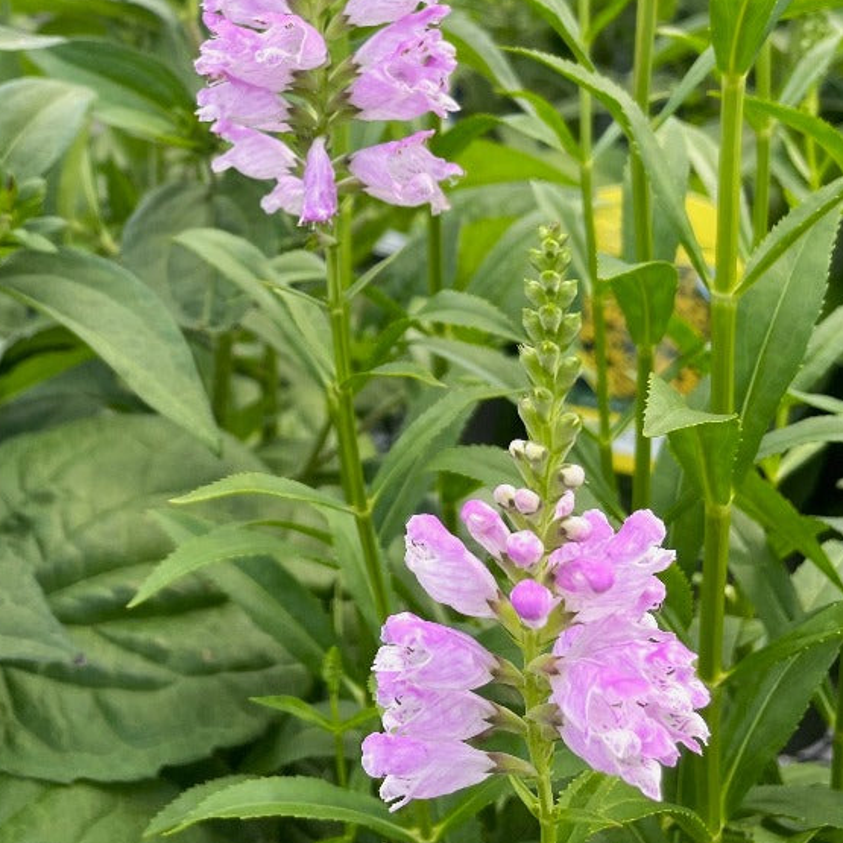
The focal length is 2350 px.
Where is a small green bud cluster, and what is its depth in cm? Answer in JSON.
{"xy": [550, 368], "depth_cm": 51.7}
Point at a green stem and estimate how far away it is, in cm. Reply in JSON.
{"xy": [350, 418], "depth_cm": 67.1}
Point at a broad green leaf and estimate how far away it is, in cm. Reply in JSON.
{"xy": [88, 591], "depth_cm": 78.4}
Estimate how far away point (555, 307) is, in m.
0.52
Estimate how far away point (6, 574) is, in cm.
74.0
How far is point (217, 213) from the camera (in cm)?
87.0
